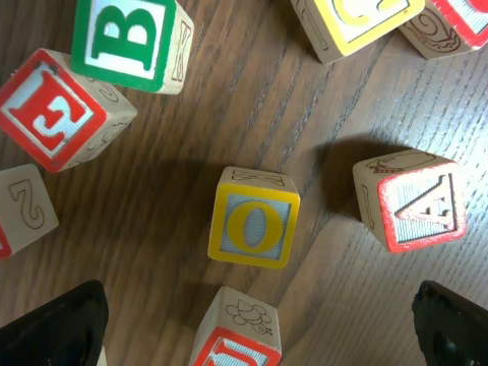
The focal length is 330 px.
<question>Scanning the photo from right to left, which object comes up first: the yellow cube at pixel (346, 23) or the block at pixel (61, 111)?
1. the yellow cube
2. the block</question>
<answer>1. the yellow cube</answer>
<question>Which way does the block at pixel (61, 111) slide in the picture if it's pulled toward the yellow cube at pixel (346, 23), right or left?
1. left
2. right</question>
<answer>2. right</answer>
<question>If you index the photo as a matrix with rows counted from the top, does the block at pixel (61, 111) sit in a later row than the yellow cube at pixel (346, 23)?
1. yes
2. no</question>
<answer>1. yes</answer>
